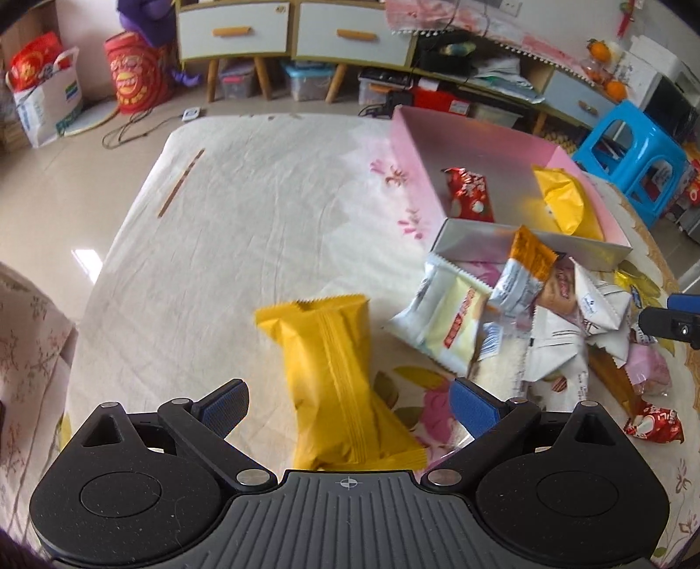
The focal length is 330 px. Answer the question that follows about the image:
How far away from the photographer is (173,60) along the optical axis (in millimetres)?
857

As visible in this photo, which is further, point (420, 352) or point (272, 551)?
point (420, 352)

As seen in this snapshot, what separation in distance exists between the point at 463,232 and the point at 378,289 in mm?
79

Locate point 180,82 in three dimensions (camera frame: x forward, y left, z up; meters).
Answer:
(0.886, 0.635, 0.824)

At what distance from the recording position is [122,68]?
736mm

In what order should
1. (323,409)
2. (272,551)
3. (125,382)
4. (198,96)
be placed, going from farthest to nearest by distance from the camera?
(198,96) > (125,382) > (323,409) > (272,551)

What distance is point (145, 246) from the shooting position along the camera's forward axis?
0.779 feet

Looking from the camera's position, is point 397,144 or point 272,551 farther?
point 397,144

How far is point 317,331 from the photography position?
0.579 ft

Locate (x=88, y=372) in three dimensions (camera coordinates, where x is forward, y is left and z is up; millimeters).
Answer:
(176, 190, -50)

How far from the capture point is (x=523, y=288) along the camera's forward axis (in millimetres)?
232

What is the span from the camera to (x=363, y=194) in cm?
29.8

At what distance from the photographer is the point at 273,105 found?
97.8 cm

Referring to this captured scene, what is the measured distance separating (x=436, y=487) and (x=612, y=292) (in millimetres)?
243

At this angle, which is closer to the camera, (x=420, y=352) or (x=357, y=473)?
(x=357, y=473)

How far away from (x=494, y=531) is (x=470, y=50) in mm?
1186

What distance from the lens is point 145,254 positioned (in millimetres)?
233

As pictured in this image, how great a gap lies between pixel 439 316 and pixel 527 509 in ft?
0.596

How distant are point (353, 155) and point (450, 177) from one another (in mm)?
109

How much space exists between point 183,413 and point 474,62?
1295 millimetres

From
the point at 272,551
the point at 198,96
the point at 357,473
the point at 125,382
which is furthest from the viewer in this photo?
the point at 198,96

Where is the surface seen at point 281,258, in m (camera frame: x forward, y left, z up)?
(0.248, 0.054, 0.035)

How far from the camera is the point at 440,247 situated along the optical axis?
0.248 m
